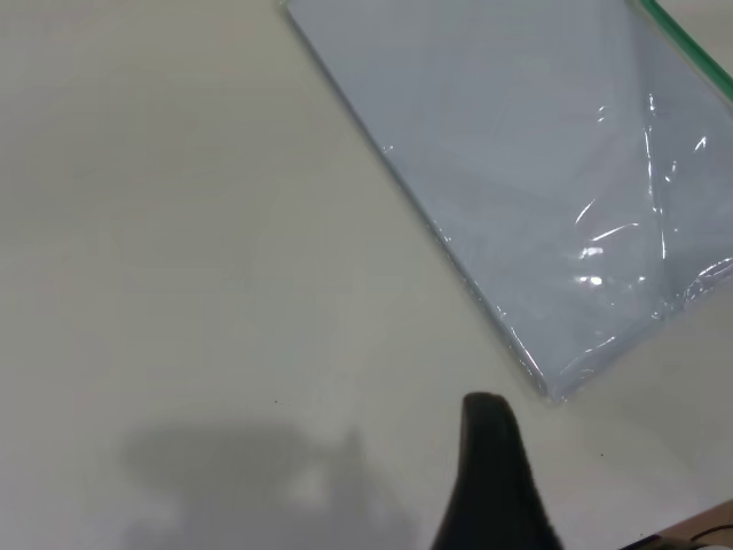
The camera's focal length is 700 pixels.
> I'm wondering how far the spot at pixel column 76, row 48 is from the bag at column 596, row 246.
359mm
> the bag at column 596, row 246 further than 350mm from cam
yes
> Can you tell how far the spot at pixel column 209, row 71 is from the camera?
461mm
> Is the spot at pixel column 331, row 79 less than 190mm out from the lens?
no
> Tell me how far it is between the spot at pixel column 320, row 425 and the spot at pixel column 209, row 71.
239mm
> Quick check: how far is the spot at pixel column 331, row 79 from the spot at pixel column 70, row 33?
168mm
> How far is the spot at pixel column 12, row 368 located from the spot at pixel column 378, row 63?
298mm
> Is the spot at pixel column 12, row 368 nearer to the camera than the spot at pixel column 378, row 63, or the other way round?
the spot at pixel column 12, row 368
